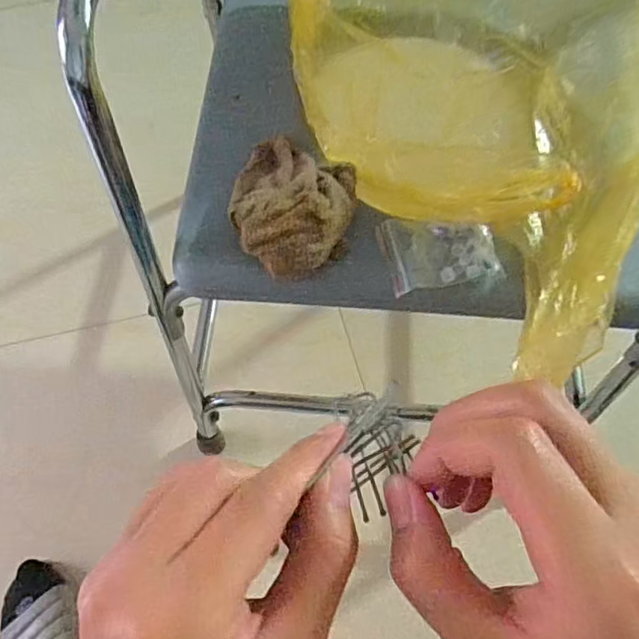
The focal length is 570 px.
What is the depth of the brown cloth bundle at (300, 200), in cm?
48.3
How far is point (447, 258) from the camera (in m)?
0.470
